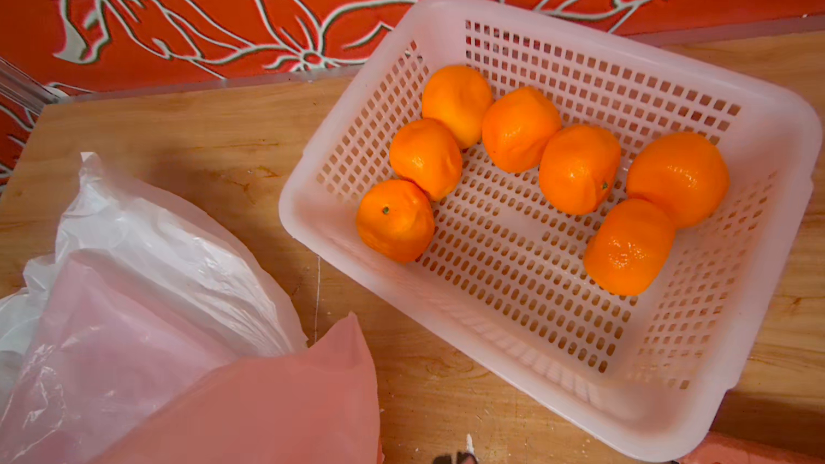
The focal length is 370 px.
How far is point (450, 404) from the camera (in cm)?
34.0
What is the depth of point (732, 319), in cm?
22.1
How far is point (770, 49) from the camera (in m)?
0.394
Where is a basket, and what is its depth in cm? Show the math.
Position in the image: (632, 366)
Opposite edges: (363, 67), (766, 308)
Size in pixels = sqrt((766 - 363)^2 + (308 - 67)^2) = 470 px
Physical size: about 36.0 cm
Depth = focal length * physical size / size in pixels = 370 * 36.0 / 470 = 28.3 cm
